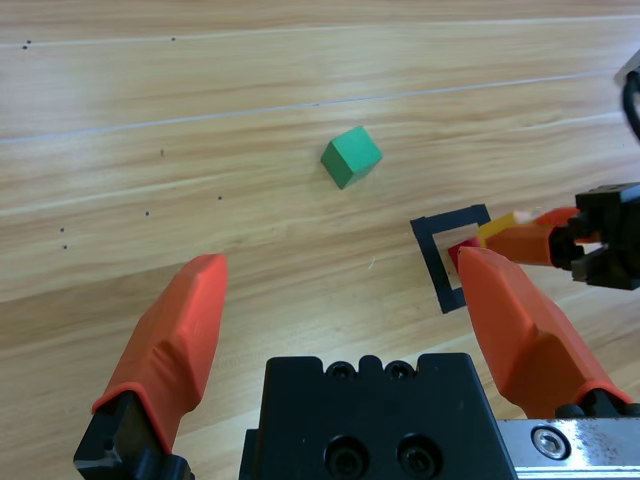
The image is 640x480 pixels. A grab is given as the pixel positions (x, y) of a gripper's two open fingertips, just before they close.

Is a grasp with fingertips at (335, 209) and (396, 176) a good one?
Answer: No

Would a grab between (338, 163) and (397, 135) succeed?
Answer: No

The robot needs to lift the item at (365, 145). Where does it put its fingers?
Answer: [[323, 131], [371, 196]]

